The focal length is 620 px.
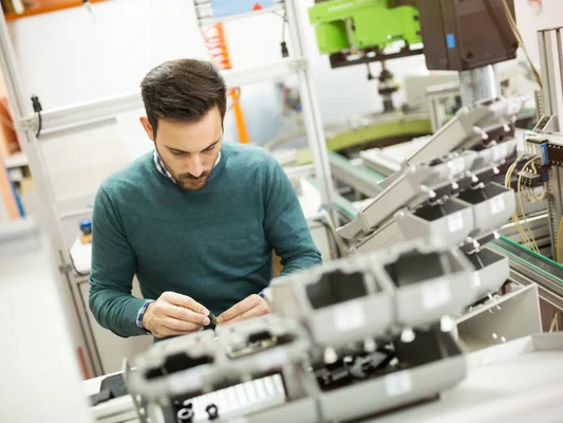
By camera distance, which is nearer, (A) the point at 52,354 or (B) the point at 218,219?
(A) the point at 52,354

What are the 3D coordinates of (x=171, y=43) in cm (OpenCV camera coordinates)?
(-52, -79, 295)

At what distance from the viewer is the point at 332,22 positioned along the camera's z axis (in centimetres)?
269

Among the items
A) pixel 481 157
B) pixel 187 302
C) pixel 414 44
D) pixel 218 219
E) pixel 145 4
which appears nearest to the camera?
pixel 481 157

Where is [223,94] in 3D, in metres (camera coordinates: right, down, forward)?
(-0.14, -0.29, 1.54)

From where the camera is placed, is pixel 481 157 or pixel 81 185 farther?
pixel 81 185

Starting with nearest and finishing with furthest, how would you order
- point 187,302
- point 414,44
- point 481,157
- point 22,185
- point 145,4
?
point 481,157 < point 187,302 < point 414,44 < point 145,4 < point 22,185

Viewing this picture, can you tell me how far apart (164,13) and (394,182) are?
7.03 feet

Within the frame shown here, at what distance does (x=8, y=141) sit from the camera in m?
5.14

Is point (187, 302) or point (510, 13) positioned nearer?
point (187, 302)

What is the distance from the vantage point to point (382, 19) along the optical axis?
2.35 metres

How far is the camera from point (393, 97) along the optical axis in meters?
5.12

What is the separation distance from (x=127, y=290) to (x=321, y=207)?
1000 millimetres

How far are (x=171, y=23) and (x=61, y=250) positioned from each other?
1.20 m

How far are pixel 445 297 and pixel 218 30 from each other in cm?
221

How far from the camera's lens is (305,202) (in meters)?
2.60

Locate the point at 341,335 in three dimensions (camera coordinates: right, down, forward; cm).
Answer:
(7, 14, 72)

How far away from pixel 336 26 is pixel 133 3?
0.90 metres

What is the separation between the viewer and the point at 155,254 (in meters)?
1.67

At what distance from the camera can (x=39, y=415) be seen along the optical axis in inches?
27.6

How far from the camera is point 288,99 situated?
476 centimetres

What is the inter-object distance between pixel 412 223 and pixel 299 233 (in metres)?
0.72

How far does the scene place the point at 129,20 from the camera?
2850mm
